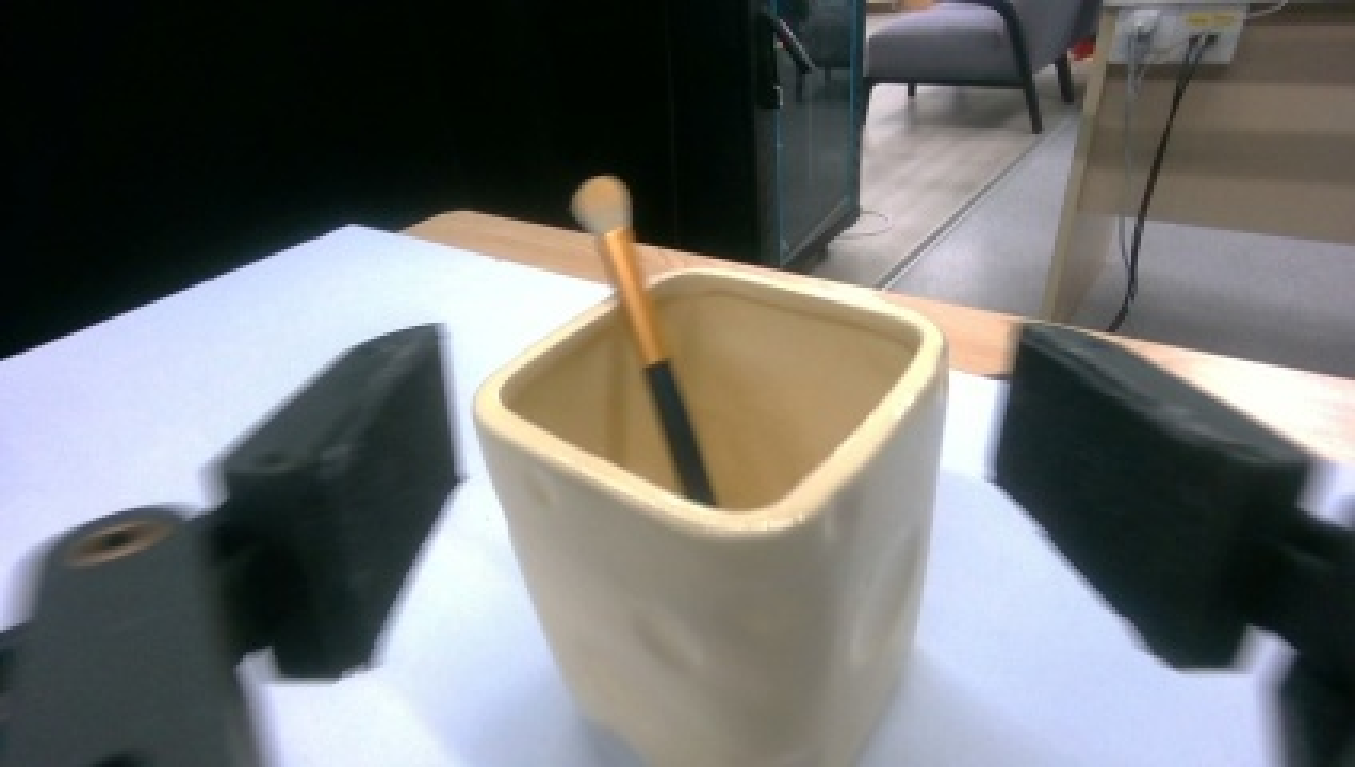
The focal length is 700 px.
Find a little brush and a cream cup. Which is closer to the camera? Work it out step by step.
Little brush: at (640, 327), depth ~ 17.5 cm
Cream cup: at (727, 525), depth ~ 11.0 cm
Compare the depths: 11.0 < 17.5
Closer: cream cup
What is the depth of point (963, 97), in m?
3.513
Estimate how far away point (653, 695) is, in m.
0.152
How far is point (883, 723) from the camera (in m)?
0.189
